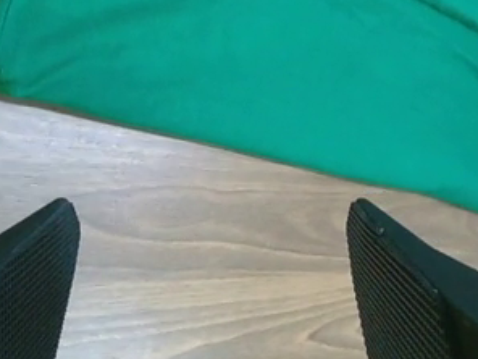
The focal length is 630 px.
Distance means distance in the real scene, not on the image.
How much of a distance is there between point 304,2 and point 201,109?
3.79 inches

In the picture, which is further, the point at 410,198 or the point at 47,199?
the point at 410,198

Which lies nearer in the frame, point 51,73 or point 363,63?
point 51,73

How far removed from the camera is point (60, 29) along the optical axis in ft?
0.781

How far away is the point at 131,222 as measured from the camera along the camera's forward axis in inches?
10.84

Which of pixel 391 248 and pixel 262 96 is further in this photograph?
pixel 262 96

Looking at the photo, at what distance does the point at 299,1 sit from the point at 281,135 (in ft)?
0.244

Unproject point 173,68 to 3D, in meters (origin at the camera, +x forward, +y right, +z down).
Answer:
(0.281, -0.029, -0.050)

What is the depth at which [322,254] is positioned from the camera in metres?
0.366

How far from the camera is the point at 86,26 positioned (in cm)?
24.7

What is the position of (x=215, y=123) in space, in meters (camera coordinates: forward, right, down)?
(0.302, -0.011, -0.027)

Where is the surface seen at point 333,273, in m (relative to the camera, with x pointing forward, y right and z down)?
(0.374, 0.055, 0.055)

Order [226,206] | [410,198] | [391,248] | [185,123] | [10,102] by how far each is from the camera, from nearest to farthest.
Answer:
[391,248]
[10,102]
[185,123]
[226,206]
[410,198]

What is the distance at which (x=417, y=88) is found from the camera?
0.429 meters

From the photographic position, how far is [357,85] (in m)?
0.379

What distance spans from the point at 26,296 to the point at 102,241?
15.3 centimetres

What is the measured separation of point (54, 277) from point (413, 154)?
338 millimetres

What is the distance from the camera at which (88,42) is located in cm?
24.8

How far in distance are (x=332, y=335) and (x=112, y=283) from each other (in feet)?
0.519

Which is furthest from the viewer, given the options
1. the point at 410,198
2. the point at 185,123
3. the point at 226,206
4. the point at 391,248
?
the point at 410,198

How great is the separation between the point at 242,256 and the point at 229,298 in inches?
0.85

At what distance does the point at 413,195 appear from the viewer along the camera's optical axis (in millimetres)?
435

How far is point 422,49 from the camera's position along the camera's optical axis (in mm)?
433
